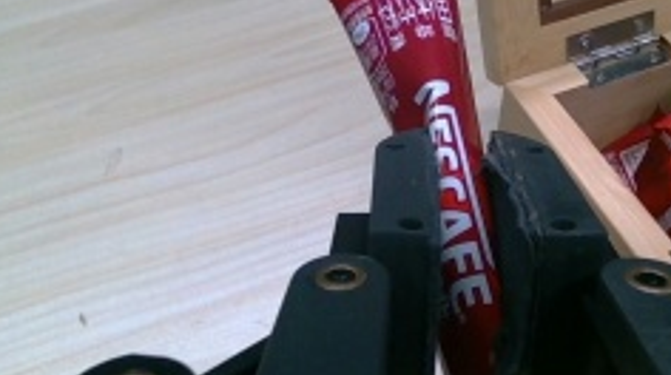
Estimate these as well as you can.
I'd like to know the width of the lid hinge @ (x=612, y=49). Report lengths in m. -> Approx. 0.019m
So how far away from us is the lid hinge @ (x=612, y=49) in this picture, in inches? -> Approx. 8.9in
